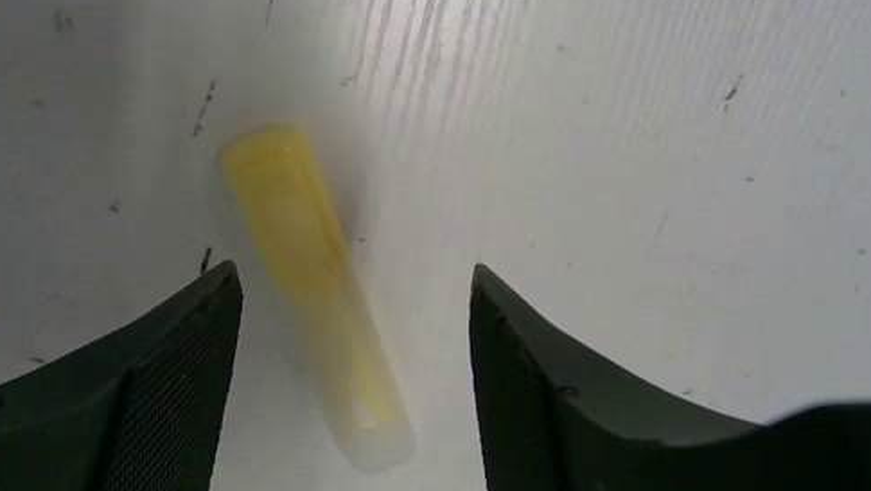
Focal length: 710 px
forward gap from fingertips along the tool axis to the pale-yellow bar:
3 cm
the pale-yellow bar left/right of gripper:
left
